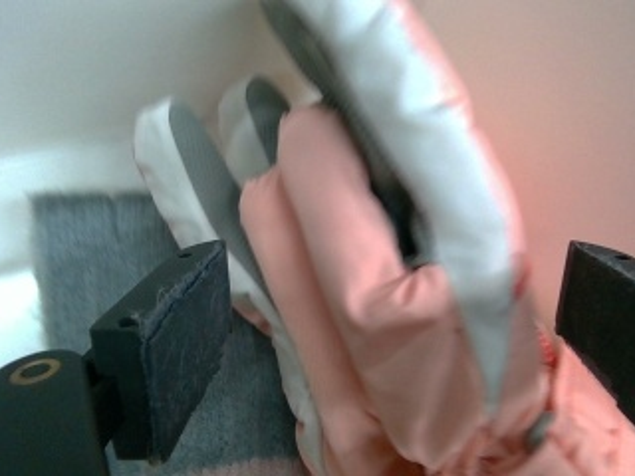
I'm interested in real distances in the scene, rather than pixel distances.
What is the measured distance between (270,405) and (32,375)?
12.1 centimetres

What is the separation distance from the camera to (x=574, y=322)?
8.6 centimetres

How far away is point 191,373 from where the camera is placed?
0.081 m

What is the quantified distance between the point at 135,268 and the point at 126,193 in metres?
0.033

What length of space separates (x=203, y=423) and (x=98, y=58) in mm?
139

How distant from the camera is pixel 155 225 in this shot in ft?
0.613

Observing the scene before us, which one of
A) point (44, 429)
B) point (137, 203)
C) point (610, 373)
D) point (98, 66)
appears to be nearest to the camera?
point (44, 429)

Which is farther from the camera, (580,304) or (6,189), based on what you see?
(6,189)

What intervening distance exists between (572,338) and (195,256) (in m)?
0.080

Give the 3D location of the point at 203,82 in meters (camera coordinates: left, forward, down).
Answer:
(0.048, 0.190, -0.067)

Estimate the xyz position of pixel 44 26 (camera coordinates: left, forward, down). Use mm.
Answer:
(86, 145, -67)

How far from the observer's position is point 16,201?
0.175 metres

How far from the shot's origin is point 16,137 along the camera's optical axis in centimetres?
17.6

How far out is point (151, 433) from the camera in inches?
2.72

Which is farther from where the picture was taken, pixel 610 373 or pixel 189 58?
pixel 189 58

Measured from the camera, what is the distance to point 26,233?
0.567 ft

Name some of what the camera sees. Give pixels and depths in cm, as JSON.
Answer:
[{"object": "grey cloth", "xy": [86, 268], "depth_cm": 17.5}]

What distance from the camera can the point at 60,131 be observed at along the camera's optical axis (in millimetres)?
182
